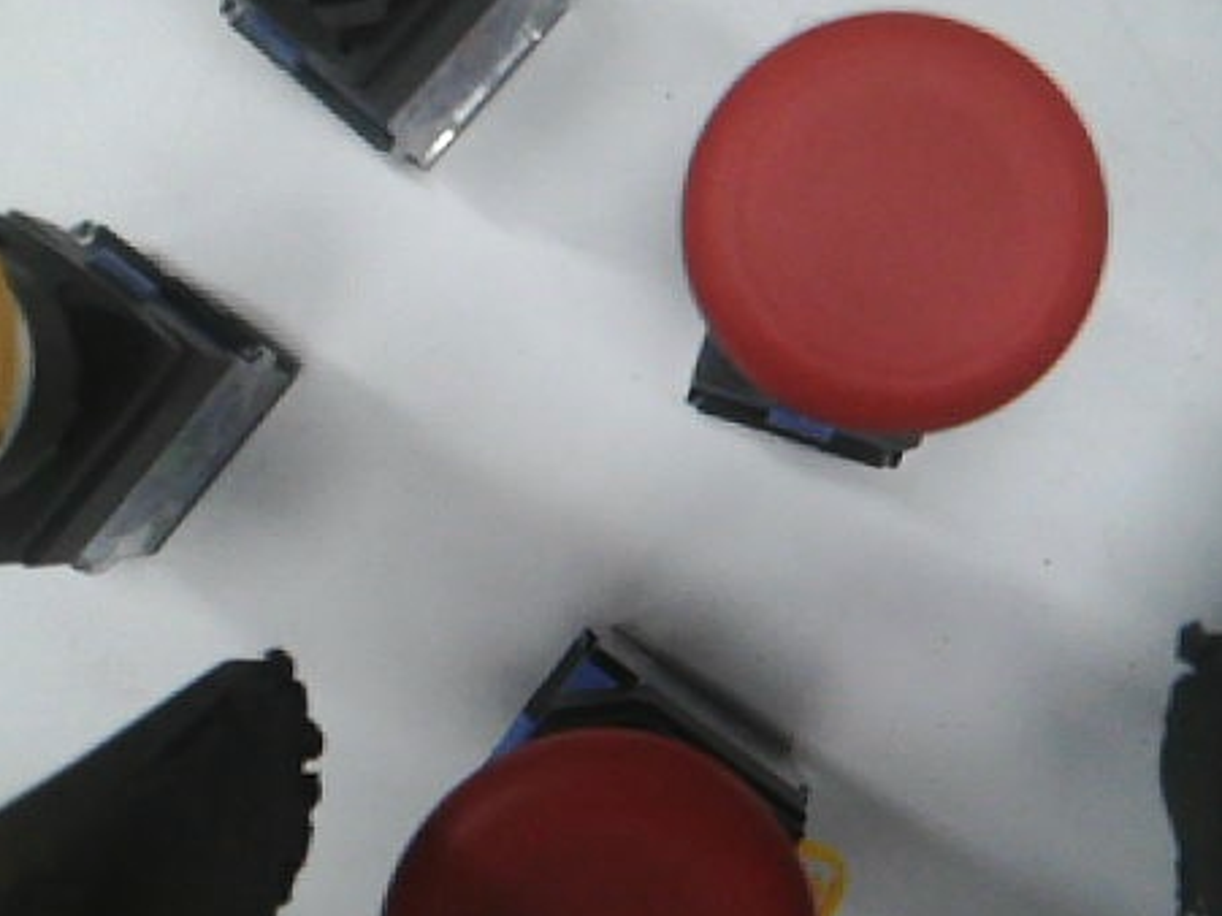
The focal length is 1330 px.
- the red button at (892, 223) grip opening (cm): 3.8
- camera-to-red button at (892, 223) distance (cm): 11.7
